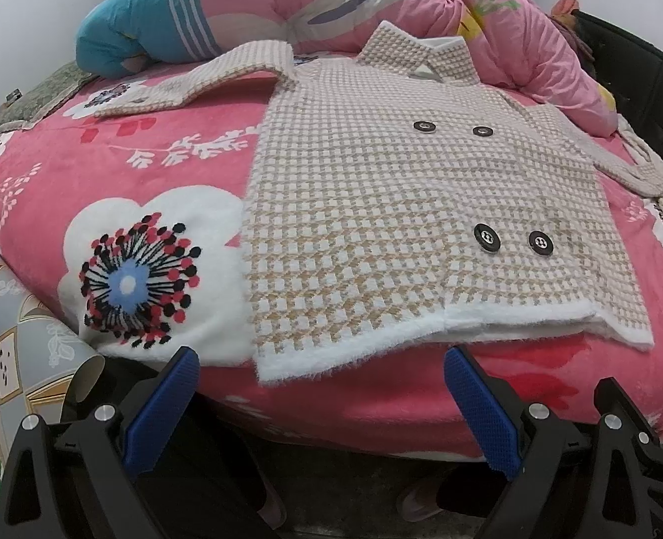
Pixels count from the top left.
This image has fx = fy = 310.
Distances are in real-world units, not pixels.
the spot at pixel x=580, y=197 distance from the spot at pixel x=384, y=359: 332 millimetres
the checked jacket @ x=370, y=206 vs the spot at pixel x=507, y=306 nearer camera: The spot at pixel x=507, y=306
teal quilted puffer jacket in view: No
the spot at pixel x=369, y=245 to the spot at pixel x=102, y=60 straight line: 865 millimetres
